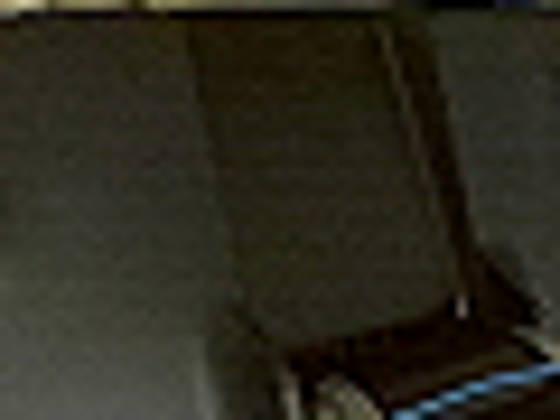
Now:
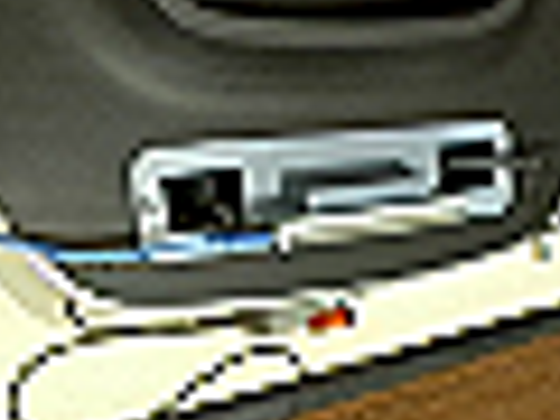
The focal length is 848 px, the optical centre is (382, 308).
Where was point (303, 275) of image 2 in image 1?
out of view
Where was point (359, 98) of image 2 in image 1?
out of view
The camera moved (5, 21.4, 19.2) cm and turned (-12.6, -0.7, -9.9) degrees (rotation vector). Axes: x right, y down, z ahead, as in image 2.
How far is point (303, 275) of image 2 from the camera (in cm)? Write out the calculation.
In image 1: out of view, so can't triangulate
Depth ≈ 45.4 cm
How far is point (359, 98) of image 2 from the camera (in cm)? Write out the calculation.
In image 1: out of view, so can't triangulate
Depth ≈ 45.4 cm
